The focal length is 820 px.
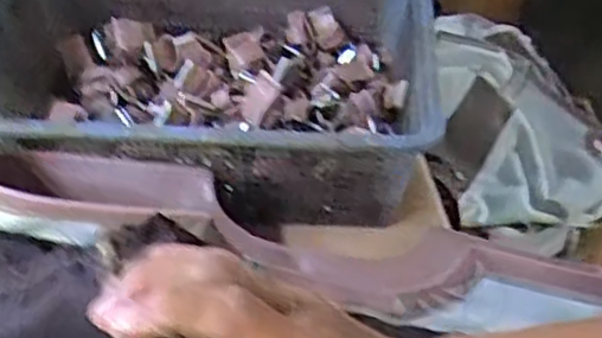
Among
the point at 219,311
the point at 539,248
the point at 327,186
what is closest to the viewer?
the point at 219,311

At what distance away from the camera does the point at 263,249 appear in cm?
47.5

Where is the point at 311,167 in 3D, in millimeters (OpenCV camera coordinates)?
(6, -1, 474)

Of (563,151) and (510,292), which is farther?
(563,151)

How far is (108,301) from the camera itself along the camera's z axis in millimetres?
274

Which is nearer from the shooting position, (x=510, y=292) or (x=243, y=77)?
(x=510, y=292)

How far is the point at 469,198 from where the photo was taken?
1050 mm

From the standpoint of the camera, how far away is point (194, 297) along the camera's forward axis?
262 mm

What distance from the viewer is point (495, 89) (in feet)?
4.007

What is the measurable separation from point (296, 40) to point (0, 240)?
27.6cm

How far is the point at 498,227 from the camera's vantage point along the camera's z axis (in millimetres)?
1033

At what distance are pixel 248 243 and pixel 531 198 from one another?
67.5 cm

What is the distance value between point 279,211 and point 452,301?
0.444 feet

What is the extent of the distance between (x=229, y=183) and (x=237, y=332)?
0.239 meters

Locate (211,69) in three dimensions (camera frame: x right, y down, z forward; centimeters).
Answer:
(-6.2, -6.9, 56.5)

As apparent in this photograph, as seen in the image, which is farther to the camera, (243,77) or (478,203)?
(478,203)

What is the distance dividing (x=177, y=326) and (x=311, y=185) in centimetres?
24.4

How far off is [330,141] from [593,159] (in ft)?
2.550

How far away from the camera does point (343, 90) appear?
1.812ft

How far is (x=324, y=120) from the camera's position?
0.533 metres

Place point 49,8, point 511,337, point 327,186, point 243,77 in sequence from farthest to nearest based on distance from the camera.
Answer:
1. point 49,8
2. point 243,77
3. point 327,186
4. point 511,337

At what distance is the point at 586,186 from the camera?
3.561 ft

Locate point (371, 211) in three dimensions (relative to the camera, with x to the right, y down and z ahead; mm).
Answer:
(44, 26, 510)
